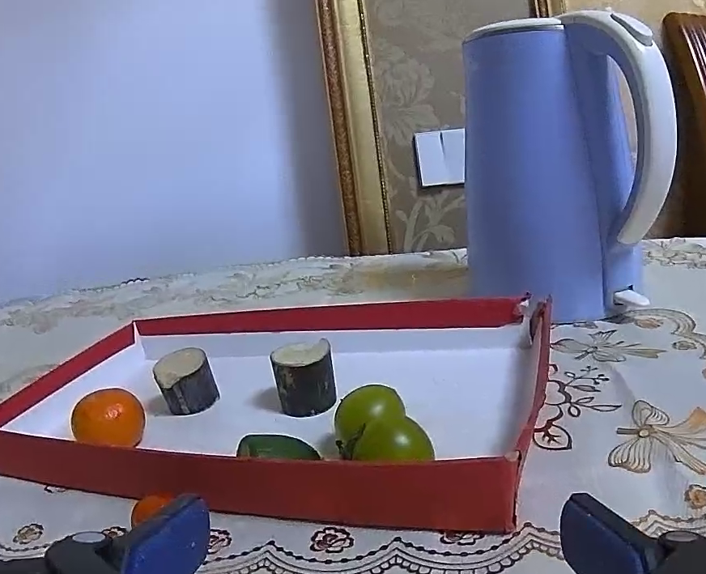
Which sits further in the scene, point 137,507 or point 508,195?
point 508,195

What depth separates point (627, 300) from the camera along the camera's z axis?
0.417 metres

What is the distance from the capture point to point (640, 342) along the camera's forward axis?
1.253 feet

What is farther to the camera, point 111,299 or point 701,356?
point 111,299

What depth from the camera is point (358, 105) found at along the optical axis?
0.945 metres

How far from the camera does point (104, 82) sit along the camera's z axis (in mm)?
1021

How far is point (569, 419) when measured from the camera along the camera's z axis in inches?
11.51

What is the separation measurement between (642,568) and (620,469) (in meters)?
0.180

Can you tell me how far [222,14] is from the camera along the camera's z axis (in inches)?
39.48

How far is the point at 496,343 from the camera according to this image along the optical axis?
0.387 metres

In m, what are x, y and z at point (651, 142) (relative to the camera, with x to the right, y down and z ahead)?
(0.193, -0.100, 0.357)

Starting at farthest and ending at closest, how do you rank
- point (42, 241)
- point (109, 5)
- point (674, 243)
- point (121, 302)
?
point (42, 241) > point (109, 5) > point (121, 302) > point (674, 243)

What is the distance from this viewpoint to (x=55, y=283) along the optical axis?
3.594ft

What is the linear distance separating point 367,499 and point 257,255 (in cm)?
90.1

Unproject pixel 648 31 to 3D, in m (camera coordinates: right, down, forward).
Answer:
(0.196, -0.180, 0.352)

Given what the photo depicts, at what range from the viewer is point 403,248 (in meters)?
1.014

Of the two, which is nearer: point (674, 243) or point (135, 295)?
point (674, 243)

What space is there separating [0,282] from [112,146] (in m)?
0.368

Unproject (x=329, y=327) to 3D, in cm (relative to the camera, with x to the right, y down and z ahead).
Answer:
(-1.6, 2.8, 42.6)

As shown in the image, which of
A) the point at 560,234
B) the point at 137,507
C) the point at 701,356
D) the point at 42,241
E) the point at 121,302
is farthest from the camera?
the point at 42,241

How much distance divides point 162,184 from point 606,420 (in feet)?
3.123

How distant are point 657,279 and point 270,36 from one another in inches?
31.23

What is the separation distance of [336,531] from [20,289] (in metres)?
1.087
